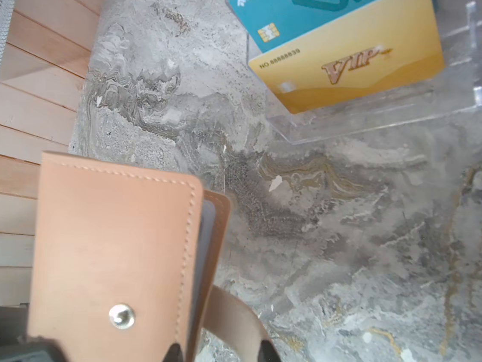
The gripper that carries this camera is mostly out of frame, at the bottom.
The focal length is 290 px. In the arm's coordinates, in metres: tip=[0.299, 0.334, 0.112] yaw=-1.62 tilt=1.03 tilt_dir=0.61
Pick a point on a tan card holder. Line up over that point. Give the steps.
Tan card holder: at (120, 217)
Spot straight below the gripper: (338, 325)
Offset right in the image: about -0.023 m
Offset up in the image: about 0.044 m
Image right, in the arm's axes = (cos(yaw), sin(yaw)) = (cos(-1.62), sin(-1.62)) = (-0.049, -0.999)
Image up, in the arm's axes = (-sin(yaw), cos(yaw)) = (0.999, -0.049)
Move = offset right * image right + offset up * image up = -0.023 * (-0.049, -0.999) + 0.044 * (0.999, -0.049) = (0.045, 0.021) m
Goal = tip + move = (0.299, 0.334) + (0.045, 0.021) = (0.344, 0.355) m
Length of the move = sqrt(0.045^2 + 0.021^2) = 0.050 m
Lined up to begin with (within 0.02 m)? 0.050 >= 0.02, so no
